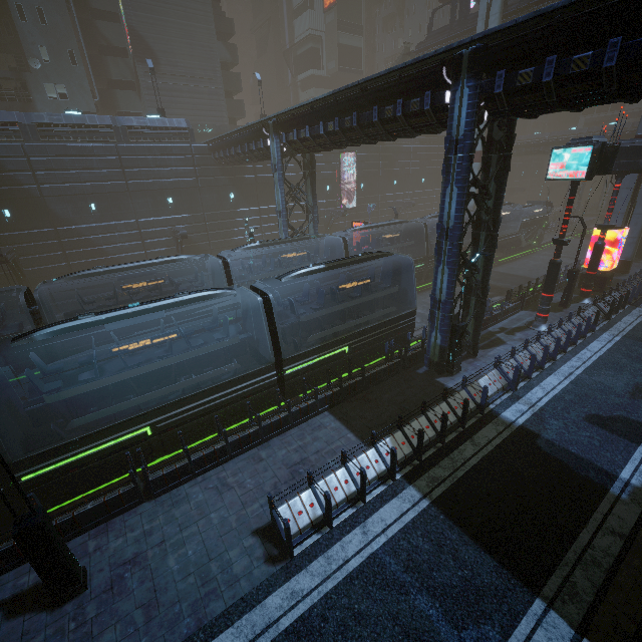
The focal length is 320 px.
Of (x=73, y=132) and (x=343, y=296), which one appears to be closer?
(x=343, y=296)

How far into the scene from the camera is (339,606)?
7043mm

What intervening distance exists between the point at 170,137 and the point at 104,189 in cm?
737

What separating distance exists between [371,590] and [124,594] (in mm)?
5716

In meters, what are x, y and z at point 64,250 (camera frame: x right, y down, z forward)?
(-21.41, -5.91, 26.81)

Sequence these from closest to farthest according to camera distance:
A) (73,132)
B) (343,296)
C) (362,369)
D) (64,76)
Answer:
(362,369) < (343,296) < (73,132) < (64,76)

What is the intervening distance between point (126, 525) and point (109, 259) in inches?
1035

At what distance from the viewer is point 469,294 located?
600 inches

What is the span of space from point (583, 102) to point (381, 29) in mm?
74581

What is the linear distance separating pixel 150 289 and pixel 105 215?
1619 cm

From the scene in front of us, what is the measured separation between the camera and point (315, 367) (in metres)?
13.9

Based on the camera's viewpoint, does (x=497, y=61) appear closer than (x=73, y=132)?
Yes

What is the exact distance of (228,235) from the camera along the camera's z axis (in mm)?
33969

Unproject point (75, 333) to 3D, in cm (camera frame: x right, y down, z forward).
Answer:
(-1248, 64, 1633)

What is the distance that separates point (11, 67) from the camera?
3312cm

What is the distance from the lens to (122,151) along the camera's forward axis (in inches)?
1057

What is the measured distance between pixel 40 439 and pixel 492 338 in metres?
20.1

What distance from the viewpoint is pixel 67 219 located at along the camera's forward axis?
26.3 meters

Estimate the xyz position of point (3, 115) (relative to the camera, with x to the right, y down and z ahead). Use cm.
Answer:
(-2276, -1471, 2302)

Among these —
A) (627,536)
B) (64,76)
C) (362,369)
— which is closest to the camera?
(627,536)

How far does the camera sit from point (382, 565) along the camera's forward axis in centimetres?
774

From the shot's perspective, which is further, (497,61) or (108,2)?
(108,2)

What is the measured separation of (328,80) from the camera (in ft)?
185
